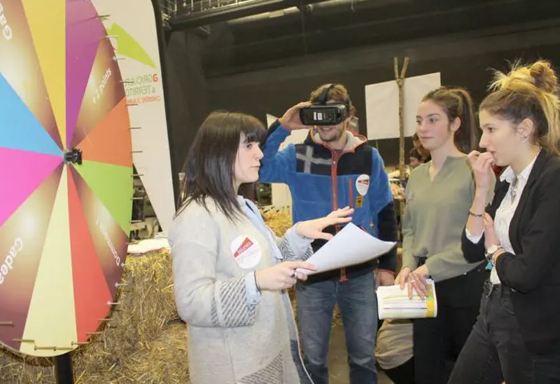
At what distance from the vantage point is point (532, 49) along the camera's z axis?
16.9 feet

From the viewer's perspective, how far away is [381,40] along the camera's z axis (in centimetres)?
585

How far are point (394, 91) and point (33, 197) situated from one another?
15.0 feet

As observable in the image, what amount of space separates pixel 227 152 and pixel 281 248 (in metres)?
0.40

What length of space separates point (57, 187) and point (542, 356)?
1411 mm

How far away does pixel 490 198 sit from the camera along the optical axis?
6.16 feet

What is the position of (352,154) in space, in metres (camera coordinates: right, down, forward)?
(0.34, -0.18, 2.29)

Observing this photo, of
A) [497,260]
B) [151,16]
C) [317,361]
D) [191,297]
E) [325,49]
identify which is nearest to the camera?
[191,297]

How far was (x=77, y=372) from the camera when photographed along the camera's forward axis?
88.1 inches

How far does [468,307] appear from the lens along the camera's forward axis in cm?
192

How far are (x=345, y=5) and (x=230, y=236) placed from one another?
17.3 feet

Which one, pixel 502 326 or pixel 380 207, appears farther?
pixel 380 207

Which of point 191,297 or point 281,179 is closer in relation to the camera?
point 191,297

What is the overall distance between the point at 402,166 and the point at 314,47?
1.94m

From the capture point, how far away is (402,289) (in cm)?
194

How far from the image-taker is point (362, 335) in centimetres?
224

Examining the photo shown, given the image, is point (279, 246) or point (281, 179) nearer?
point (279, 246)

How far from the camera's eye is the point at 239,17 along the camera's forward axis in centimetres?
632

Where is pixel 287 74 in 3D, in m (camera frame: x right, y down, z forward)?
(0.10, -1.56, 6.40)

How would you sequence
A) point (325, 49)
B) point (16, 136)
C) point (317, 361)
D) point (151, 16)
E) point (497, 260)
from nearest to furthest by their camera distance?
point (16, 136)
point (497, 260)
point (317, 361)
point (151, 16)
point (325, 49)

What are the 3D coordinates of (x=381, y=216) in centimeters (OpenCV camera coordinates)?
(50, 12, 239)

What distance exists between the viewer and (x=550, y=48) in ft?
16.6

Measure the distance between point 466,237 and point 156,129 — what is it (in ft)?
7.37
